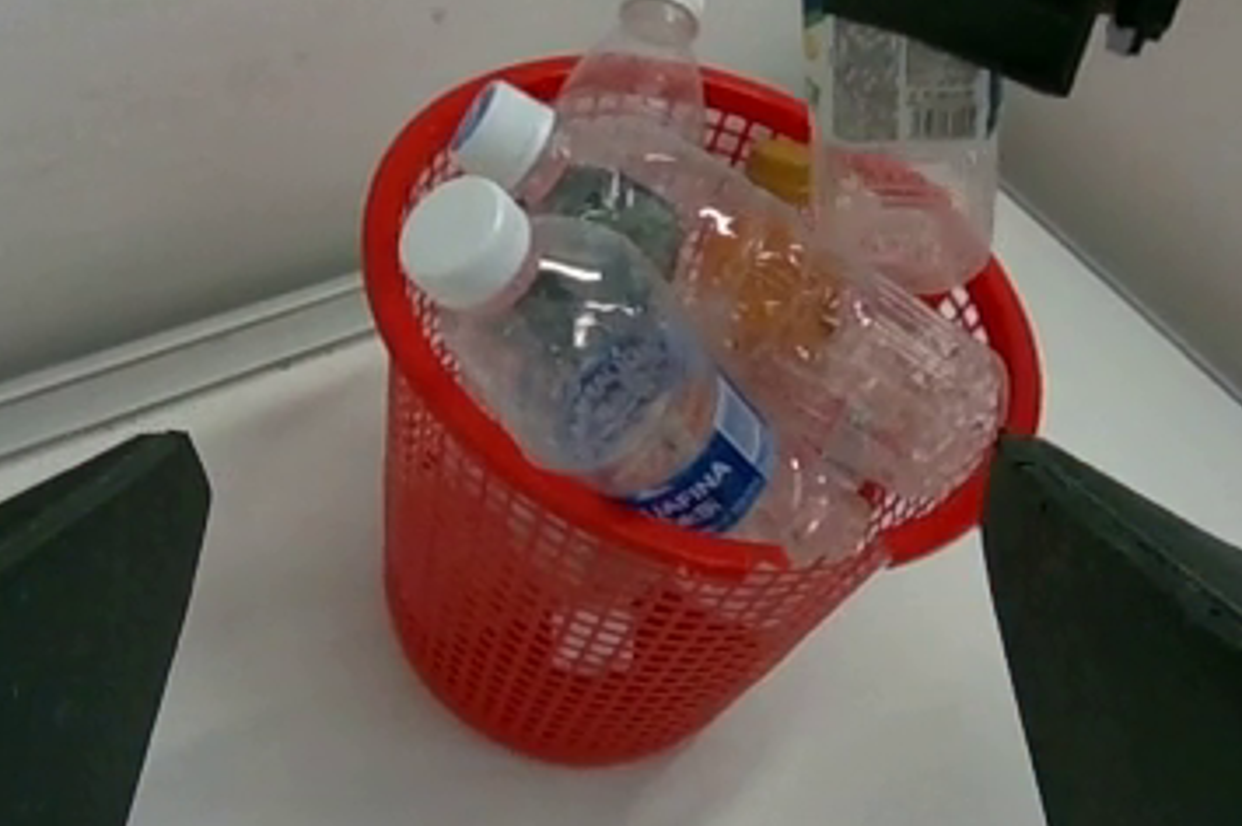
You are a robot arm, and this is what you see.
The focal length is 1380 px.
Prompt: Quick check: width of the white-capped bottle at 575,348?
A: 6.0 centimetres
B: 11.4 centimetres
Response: A: 6.0 centimetres

